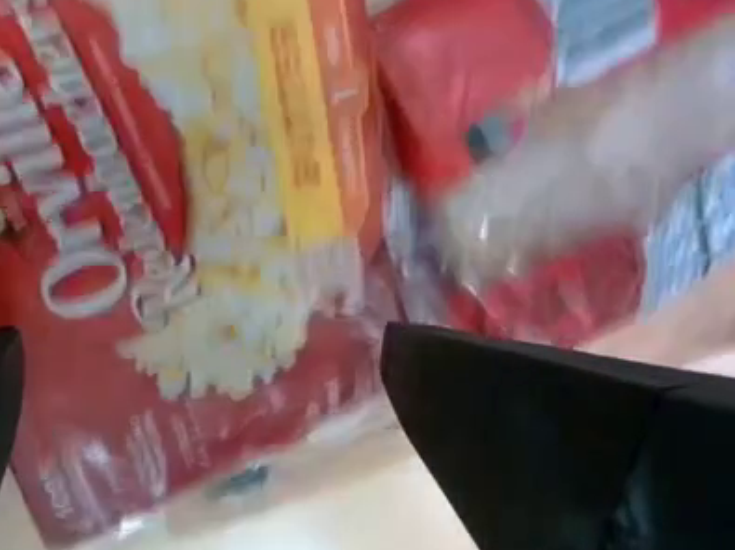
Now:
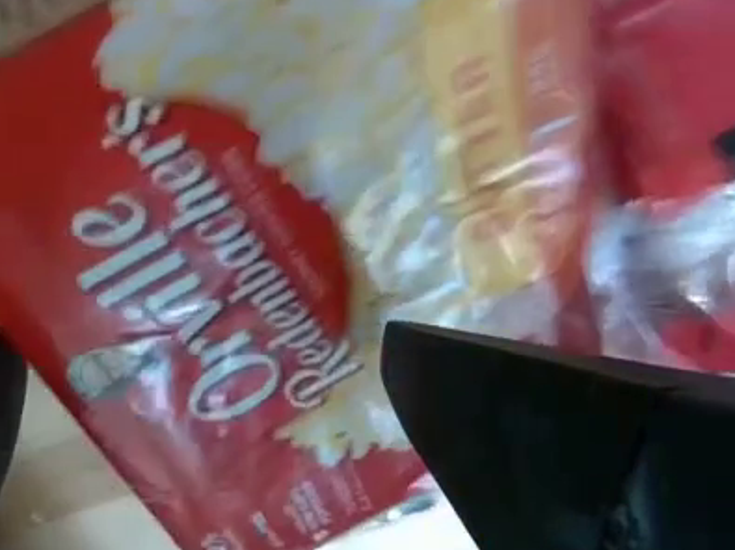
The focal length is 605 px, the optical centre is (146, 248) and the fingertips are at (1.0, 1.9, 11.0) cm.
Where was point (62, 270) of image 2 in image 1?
out of view
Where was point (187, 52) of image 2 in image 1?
out of view
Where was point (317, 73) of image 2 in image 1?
out of view
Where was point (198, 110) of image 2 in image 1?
[73, 1]
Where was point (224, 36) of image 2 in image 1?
out of view
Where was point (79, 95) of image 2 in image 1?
out of view
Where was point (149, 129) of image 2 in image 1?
[36, 8]
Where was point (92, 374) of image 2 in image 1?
out of view
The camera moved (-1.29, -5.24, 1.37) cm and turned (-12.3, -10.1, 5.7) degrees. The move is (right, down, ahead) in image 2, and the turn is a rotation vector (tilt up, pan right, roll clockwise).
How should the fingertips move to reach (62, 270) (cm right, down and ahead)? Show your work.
Same point in image 1: out of view, so can't triangulate
Depth ≈ 10.0 cm
Right of the camera = (x - centre x) · depth / focal length = (62 - 146) · 10.0 / 605 = -1.4 cm
Down from the camera = (y - centre y) · depth / focal length = (270 - 248) · 10.0 / 605 = 0.4 cm
Offset = (right, down, depth) - fingertips = (-1.4, 0.4, 10.0) - (1.0, 1.9, 11.0) = (-2.4, -1.5, -1.0) cm
Between the fingers? no
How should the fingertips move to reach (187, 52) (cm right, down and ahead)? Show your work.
Same point in image 1: out of view, so can't triangulate
Depth ≈ 9.0 cm
Right of the camera = (x - centre x) · depth / focal length = (187 - 146) · 9.0 / 605 = 0.6 cm
Down from the camera = (y - centre y) · depth / focal length = (52 - 248) · 9.0 / 605 = -2.9 cm
Offset = (right, down, depth) - fingertips = (0.6, -2.9, 9.0) - (1.0, 1.9, 11.0) = (-0.4, -4.8, -2.0) cm
Between the fingers? no
